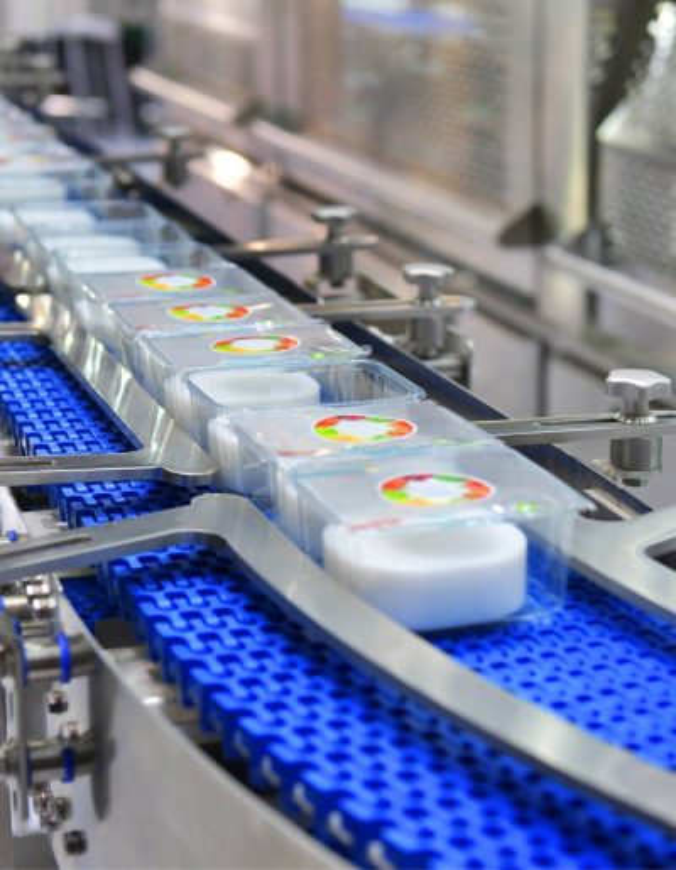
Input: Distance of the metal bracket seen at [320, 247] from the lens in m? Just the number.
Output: 1.95
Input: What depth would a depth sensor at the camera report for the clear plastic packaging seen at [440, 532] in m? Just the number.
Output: 1.18
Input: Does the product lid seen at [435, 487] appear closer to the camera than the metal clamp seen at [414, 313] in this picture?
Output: Yes.
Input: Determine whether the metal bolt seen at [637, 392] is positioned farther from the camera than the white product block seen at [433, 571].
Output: Yes.
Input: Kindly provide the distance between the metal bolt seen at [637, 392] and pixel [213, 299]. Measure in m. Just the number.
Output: 0.30
